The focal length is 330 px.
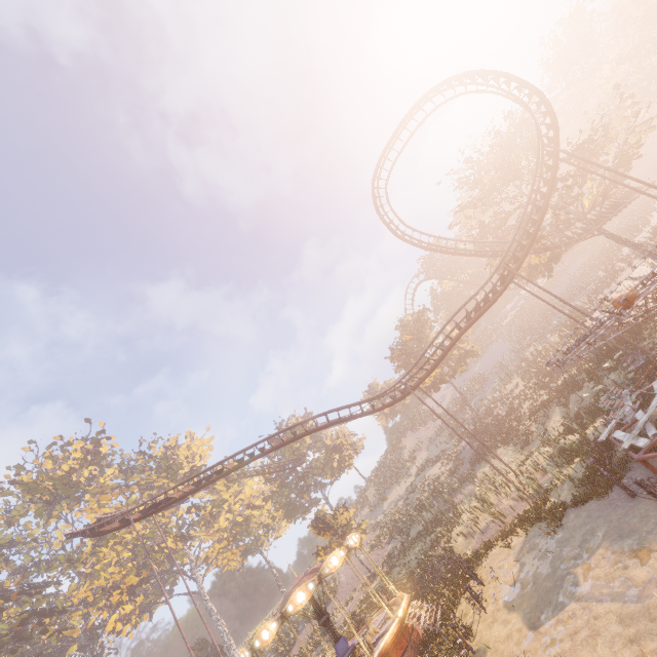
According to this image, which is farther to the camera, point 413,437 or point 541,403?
point 413,437

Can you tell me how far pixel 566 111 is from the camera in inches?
2079

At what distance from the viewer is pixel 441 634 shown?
14.0 meters

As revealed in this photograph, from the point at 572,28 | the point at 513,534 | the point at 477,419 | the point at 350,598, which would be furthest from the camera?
the point at 572,28

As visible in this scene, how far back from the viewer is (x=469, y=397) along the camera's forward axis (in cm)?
5169

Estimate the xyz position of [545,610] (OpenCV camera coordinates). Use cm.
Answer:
(635, 824, 961)

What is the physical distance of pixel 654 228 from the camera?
35875 mm

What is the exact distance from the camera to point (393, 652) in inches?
555

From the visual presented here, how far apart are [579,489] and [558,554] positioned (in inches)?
161

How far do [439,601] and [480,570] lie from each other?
452 centimetres

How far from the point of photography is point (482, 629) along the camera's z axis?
37.6 ft

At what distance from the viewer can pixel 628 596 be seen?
7.57 metres

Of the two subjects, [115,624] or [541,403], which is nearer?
[541,403]

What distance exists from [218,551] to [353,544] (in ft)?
138

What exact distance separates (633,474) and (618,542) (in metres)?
3.27

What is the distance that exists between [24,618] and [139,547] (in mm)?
10148

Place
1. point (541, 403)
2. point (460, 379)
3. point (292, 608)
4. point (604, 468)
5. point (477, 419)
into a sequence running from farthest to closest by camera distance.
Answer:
1. point (460, 379)
2. point (477, 419)
3. point (541, 403)
4. point (292, 608)
5. point (604, 468)

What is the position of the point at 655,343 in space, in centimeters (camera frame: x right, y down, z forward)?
(1942, 88, 1952)

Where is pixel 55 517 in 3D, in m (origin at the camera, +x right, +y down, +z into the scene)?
(-39.00, 27.10, 47.00)

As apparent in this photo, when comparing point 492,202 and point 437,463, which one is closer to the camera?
point 492,202

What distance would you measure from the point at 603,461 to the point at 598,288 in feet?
104

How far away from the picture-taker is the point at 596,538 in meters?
10.3

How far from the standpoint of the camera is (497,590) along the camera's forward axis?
12.8 meters
